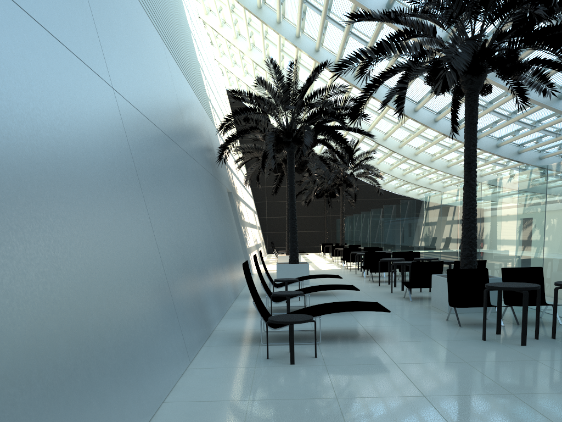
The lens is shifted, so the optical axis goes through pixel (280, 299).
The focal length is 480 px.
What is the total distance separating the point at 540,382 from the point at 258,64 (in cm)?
2501

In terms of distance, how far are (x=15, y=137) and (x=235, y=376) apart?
3.16 m

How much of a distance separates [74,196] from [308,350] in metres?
3.64

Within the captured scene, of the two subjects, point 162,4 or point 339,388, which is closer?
point 339,388

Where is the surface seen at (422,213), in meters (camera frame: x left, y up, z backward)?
(-4.77, 2.93, -16.17)

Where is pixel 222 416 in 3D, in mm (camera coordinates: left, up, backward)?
(504, -994, -4085)

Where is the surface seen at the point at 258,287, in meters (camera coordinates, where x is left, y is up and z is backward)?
(0.66, 0.37, -14.15)

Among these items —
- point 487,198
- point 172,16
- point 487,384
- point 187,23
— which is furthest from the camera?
point 187,23

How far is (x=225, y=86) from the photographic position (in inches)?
1468

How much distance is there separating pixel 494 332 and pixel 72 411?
6199 mm

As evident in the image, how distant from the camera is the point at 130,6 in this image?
7582 mm

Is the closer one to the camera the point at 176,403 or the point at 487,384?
the point at 176,403

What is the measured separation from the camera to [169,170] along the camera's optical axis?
744 centimetres

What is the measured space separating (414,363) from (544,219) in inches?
195

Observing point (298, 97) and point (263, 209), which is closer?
point (298, 97)

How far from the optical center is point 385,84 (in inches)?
788

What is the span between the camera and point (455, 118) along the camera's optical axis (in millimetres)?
10659

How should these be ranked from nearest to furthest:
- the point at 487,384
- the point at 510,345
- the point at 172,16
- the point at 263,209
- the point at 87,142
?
the point at 87,142
the point at 487,384
the point at 510,345
the point at 172,16
the point at 263,209

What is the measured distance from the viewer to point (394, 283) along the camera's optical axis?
13377 mm

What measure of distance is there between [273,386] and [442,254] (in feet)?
35.4

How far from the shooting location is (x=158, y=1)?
1099 centimetres

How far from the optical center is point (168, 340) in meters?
5.14

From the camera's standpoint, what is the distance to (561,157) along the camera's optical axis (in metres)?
20.3
